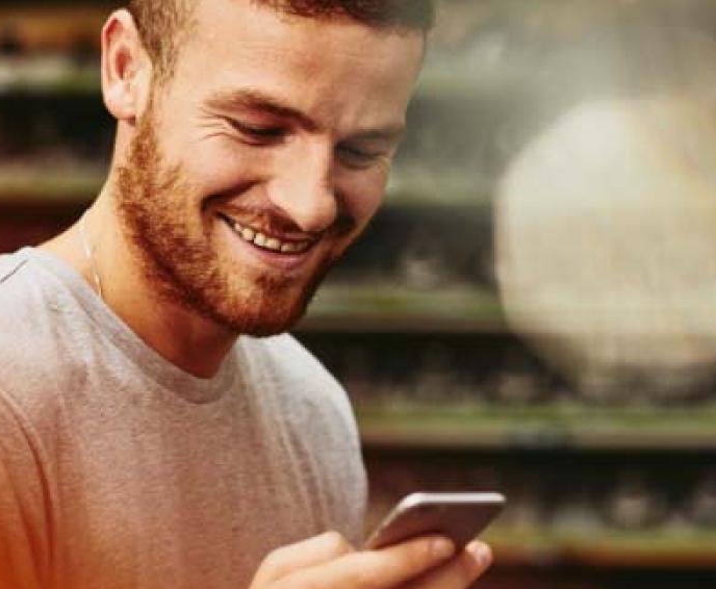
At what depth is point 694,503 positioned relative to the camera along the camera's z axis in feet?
12.6

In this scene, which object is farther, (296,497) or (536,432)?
(536,432)

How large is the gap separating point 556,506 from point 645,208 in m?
0.85

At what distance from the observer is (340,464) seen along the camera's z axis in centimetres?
138

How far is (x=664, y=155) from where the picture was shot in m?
3.82

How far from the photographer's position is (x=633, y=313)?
3.81 meters

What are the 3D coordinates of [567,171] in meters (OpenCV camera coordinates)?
(0.57, -0.34, 3.88)

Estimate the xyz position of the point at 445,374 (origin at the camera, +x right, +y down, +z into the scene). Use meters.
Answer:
(0.24, 0.22, 3.90)

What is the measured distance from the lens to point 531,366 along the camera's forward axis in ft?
12.7

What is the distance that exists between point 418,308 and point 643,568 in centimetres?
101

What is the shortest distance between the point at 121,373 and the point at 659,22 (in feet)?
10.3

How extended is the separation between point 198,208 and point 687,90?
302 centimetres

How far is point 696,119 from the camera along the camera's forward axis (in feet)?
12.6

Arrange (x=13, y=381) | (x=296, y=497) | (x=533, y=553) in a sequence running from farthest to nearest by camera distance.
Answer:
(x=533, y=553) → (x=296, y=497) → (x=13, y=381)

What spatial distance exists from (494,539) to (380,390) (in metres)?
0.50

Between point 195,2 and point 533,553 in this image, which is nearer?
point 195,2

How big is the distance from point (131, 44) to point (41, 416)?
1.04 ft

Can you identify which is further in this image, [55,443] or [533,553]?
[533,553]

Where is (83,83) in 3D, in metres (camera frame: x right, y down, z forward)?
(-0.74, -0.57, 3.94)

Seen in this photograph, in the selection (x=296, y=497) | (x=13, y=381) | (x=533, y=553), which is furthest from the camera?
(x=533, y=553)

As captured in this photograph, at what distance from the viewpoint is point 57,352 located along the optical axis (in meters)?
1.08

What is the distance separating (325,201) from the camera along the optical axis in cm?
108

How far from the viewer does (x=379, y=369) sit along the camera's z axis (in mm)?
3978
